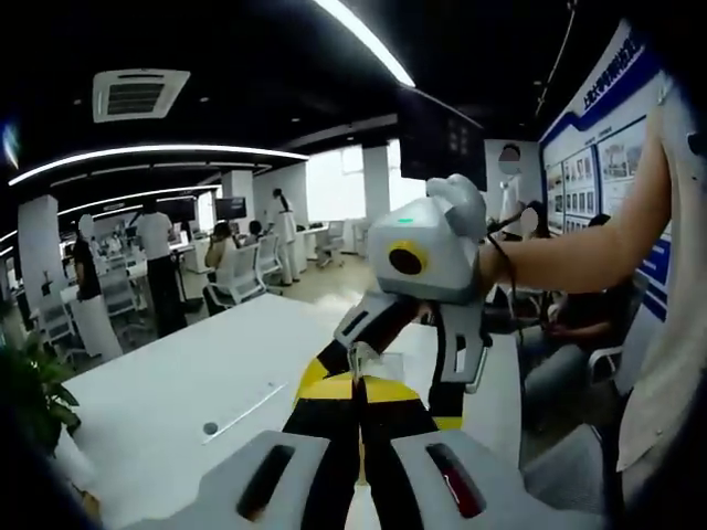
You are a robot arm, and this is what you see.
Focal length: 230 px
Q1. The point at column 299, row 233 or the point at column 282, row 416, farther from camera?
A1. The point at column 299, row 233

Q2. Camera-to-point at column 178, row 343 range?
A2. 67.0 cm

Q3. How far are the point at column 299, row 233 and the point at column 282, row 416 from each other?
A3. 411.2 cm

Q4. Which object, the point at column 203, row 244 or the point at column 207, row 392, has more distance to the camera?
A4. The point at column 203, row 244

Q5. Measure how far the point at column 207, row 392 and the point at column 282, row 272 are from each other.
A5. 335.0 cm

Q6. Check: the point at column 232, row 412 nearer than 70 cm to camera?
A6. Yes

